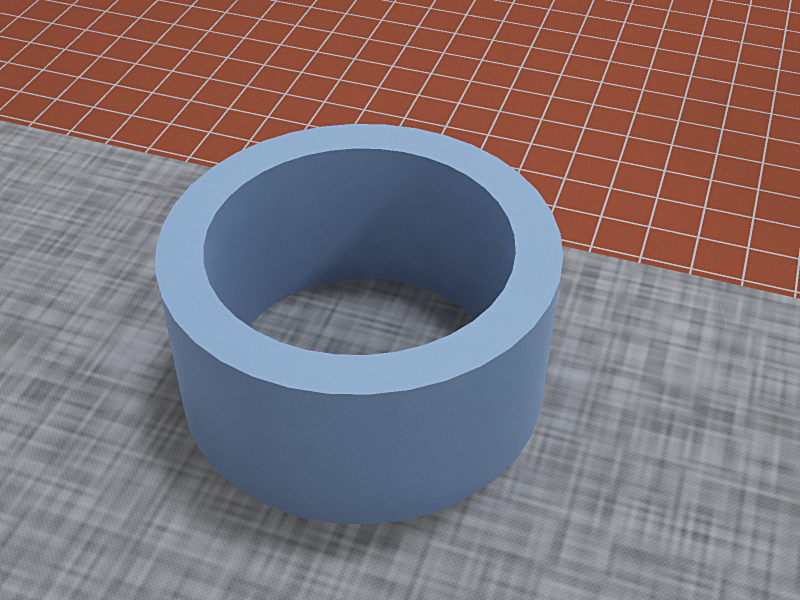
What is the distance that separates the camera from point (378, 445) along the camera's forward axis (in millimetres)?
240

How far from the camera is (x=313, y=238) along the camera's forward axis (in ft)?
1.01

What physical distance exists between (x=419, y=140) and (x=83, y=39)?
140.5cm

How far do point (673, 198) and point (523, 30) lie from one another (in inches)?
16.64

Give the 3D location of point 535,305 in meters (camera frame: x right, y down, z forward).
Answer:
(0.031, 0.001, 0.247)

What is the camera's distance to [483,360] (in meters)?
0.23

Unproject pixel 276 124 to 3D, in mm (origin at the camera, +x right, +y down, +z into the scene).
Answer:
(-163, -232, 1423)

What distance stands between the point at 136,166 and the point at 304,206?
9.1 cm

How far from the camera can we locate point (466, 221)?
292 mm

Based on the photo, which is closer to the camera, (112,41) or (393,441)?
(393,441)

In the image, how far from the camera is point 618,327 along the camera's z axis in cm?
31.0

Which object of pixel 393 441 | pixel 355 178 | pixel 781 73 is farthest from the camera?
pixel 781 73

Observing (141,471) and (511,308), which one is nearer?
(511,308)

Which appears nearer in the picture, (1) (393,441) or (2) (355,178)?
(1) (393,441)

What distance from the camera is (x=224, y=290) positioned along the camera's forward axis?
287 millimetres

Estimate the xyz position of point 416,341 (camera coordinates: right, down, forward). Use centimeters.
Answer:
(0.5, 1.2, 30.5)

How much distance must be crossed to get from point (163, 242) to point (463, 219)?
8.1 centimetres

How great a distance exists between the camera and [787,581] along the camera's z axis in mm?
251

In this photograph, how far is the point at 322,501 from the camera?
0.840ft

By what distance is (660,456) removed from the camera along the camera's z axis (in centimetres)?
27.6

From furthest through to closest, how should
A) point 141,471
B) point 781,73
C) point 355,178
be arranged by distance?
1. point 781,73
2. point 355,178
3. point 141,471

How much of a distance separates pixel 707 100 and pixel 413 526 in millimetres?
1318

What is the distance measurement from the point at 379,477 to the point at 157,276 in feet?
0.23
